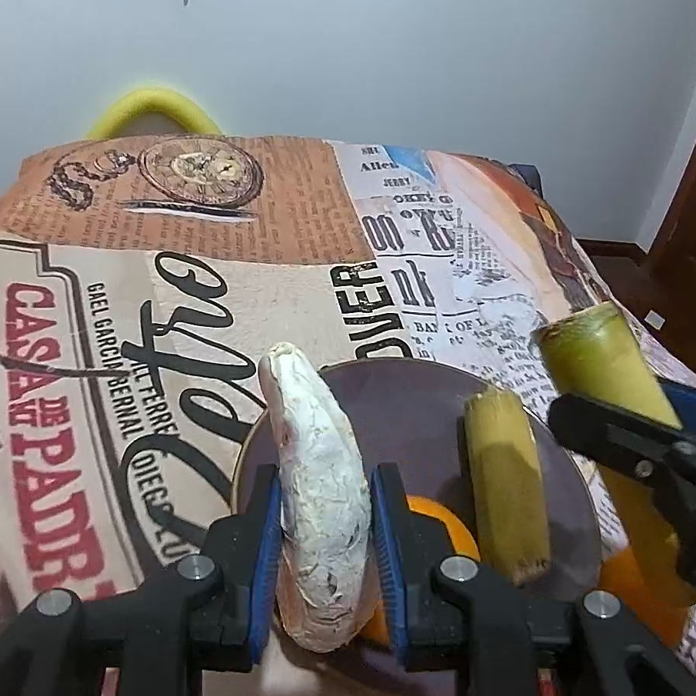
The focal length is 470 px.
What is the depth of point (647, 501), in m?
0.12
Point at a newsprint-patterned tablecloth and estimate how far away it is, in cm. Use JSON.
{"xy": [60, 400], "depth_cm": 24.3}
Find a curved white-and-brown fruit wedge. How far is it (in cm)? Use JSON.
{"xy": [318, 500], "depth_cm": 10.6}
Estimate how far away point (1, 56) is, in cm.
74.7
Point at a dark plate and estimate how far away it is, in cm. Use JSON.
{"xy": [406, 400], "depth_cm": 26.6}
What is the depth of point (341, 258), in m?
0.40
